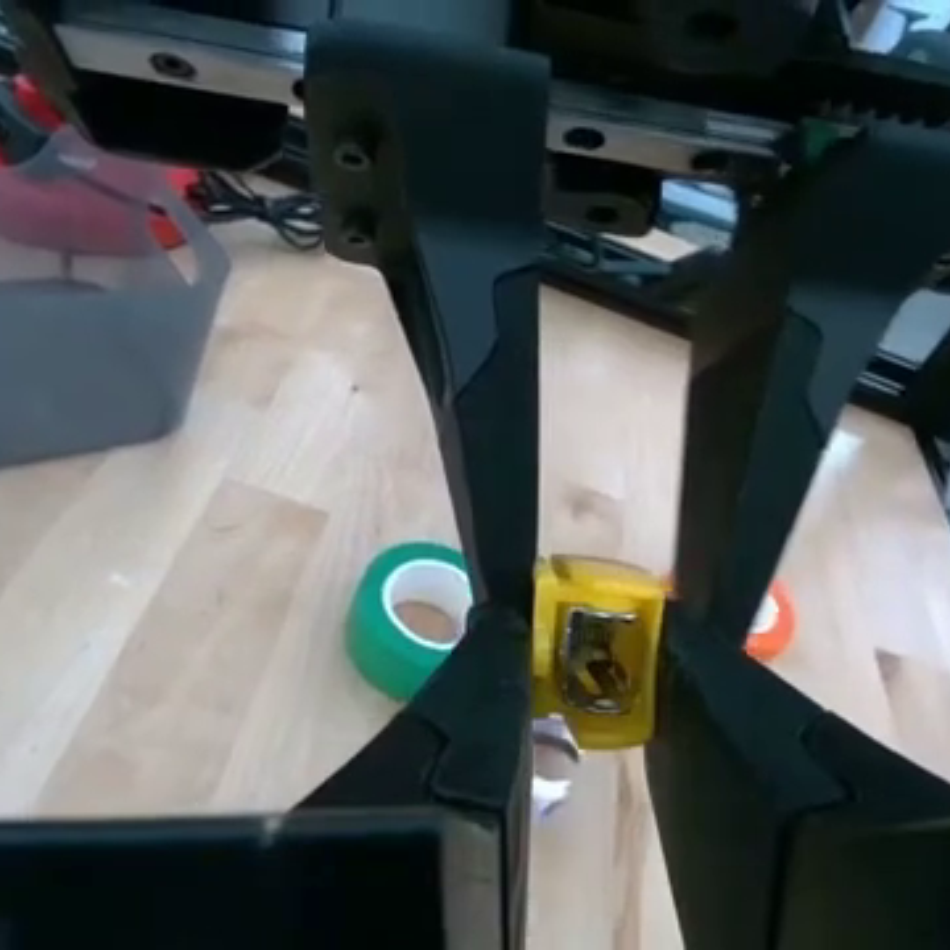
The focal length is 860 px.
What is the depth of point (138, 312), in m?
0.317
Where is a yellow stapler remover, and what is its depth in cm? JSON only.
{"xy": [600, 647], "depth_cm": 9.9}
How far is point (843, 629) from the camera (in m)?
0.439
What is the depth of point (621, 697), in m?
0.099
